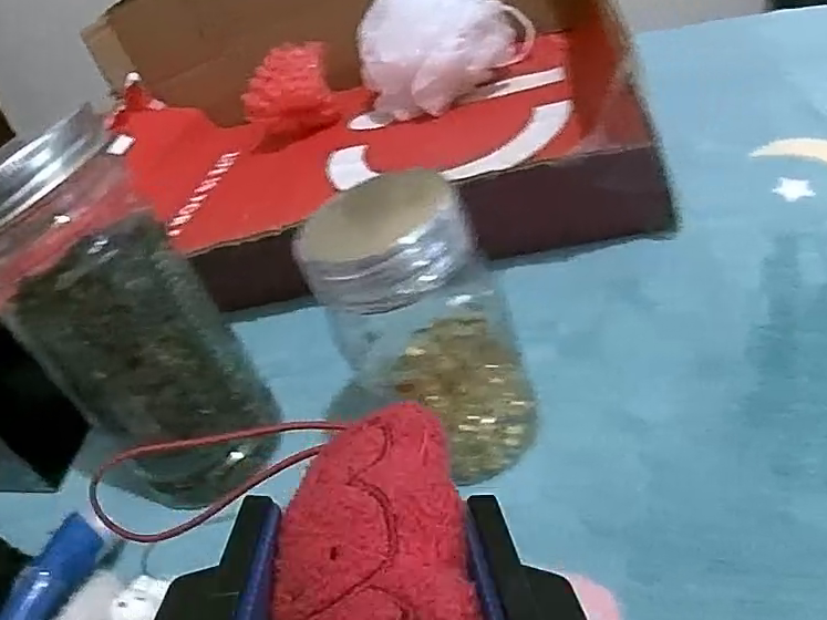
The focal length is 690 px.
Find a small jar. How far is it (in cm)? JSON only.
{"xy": [398, 274], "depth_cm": 14.7}
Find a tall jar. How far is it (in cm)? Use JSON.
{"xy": [59, 248], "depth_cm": 16.3}
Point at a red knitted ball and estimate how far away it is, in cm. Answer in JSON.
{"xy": [372, 598], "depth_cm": 9.1}
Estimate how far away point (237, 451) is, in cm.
21.4
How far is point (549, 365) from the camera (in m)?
0.206
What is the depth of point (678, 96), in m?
0.304
